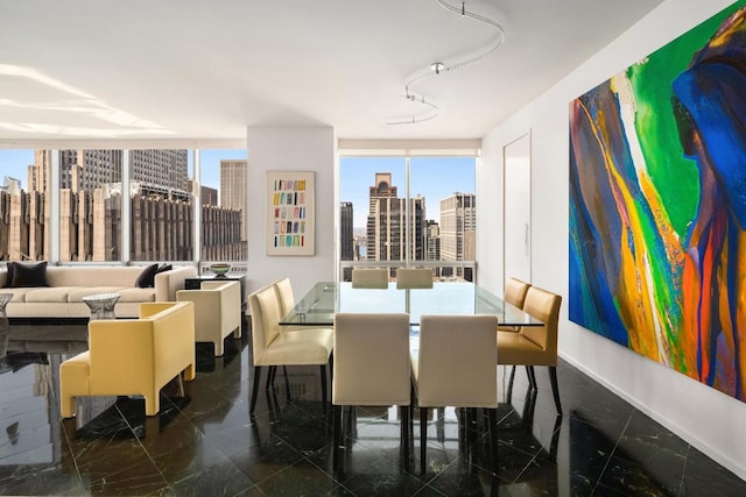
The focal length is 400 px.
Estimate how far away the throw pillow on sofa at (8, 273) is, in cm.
564.8
